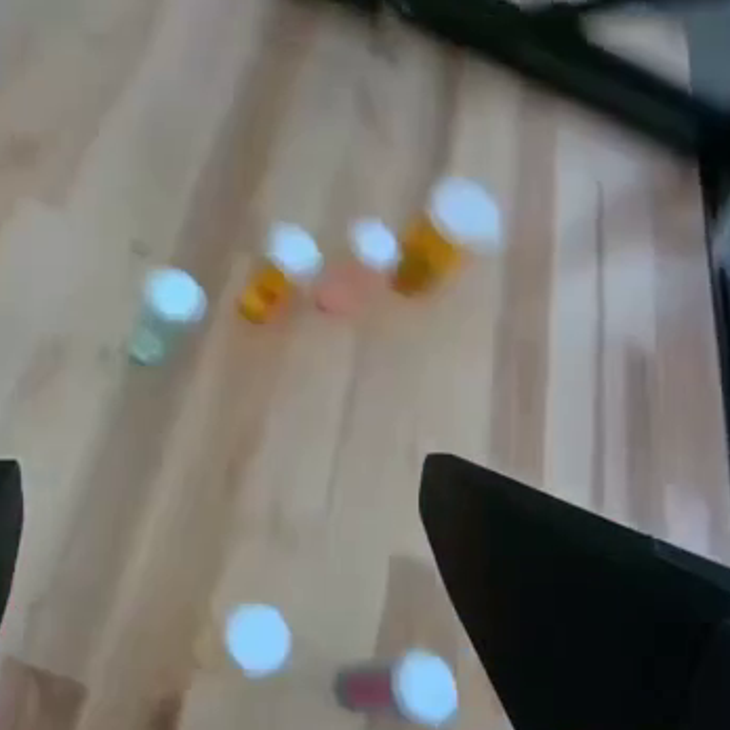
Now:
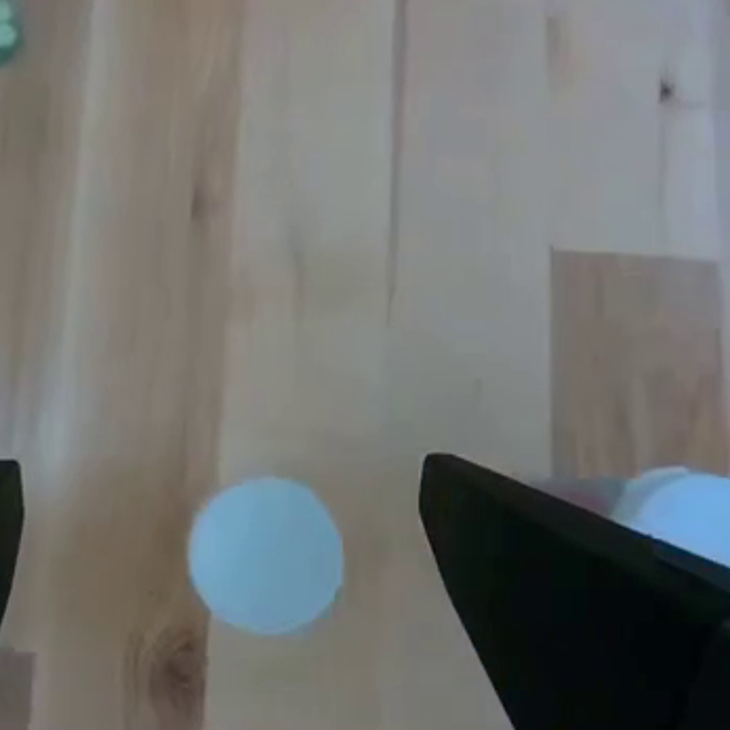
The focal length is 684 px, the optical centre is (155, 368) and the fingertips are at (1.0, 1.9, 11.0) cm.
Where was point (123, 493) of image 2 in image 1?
[160, 615]
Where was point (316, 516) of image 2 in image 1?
[283, 628]
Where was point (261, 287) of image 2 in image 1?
[258, 525]
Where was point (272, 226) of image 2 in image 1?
[267, 496]
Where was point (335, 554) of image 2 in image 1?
[288, 646]
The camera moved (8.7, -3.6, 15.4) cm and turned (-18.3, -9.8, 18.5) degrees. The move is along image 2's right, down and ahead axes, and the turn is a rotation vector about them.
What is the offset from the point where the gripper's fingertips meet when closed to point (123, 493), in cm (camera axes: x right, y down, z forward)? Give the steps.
Match in image 1: (160, 615)
Lens distortion: small
With the camera's turn undone = (160, 615) rotated by (18.3, 9.8, -18.5) degrees = (315, 360)
Disparity in x = 315 - 123 = 192 px
Pixels from centre = 315 - 155 = 160 px
Depth = (focal length · move right - pixels from centre · move ahead) / disparity = (684 · 8.7 - 160 · 15.4) / 192 = (5950.8 - 2464) / 192 = 3486.8 / 192 = 18.2 cm
Right of the camera = (x - centre x) · depth / focal length = (123 - 155) · 18.2 / 684 = -0.9 cm
Down from the camera = (y - centre y) · depth / focal length = (493 - 368) · 18.2 / 684 = 3.3 cm
Offset = (right, down, depth) - fingertips = (-0.9, 3.3, 18.2) - (1.0, 1.9, 11.0) = (-1.9, 1.4, 7.2) cm
Would the fingertips close on that exact spot? no
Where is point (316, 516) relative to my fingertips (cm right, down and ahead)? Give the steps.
Match in image 1: (283, 628)
Lens distortion: small
With the camera's turn undone = (283, 628) rotated by (18.3, 9.8, -18.5) degrees = (440, 337)
Disparity in y = 337 - 516 = -179 px
Pixels from centre = 337 - 368 = -31 px
Depth = (focal length · move down - pixels from centre · move ahead) / disparity = (684 · (-3.6) - (-31) · 15.4) / (-179) = (-2462.4 - (-477.4)) / (-179) = -1985 / (-179) = 11.1 cm
Right of the camera = (x - centre x) · depth / focal length = (316 - 155) · 11.1 / 684 = 2.6 cm
Down from the camera = (y - centre y) · depth / focal length = (516 - 368) · 11.1 / 684 = 2.4 cm
Offset = (right, down, depth) - fingertips = (2.6, 2.4, 11.1) - (1.0, 1.9, 11.0) = (1.6, 0.5, 0.1) cm
Would the fingertips close on that exact spot? yes
